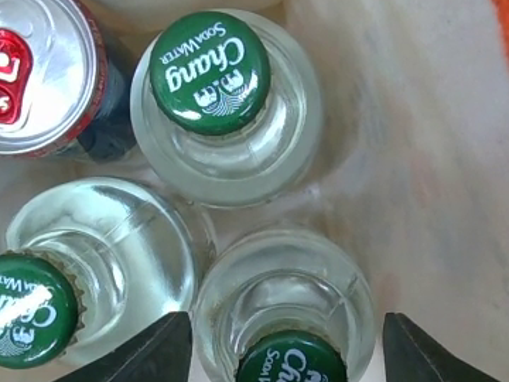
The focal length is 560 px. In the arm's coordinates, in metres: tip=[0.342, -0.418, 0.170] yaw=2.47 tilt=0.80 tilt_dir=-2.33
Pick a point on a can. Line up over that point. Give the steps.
Can: at (14, 70)
Spot straight below the gripper: (285, 327)
Error right in the picture ≈ -0.073 m
Error up in the picture ≈ 0.070 m
Picture right, in the arm's axes = (cos(yaw), sin(yaw)) = (cos(2.47), sin(2.47)) = (-0.783, 0.622)
Picture up, in the arm's axes = (-sin(yaw), cos(yaw)) = (-0.622, -0.783)
Move = error right × picture right + error up × picture up = -0.073 × (-0.783, 0.622) + 0.070 × (-0.622, -0.783) = (0.014, -0.100) m
Goal = tip + move = (0.342, -0.418) + (0.014, -0.100) = (0.356, -0.518) m
Distance to move = √(0.014² + (-0.100)²) = 0.101 m
Lined up to begin with (within 0.02 m)? 0.101 ≥ 0.02, so no
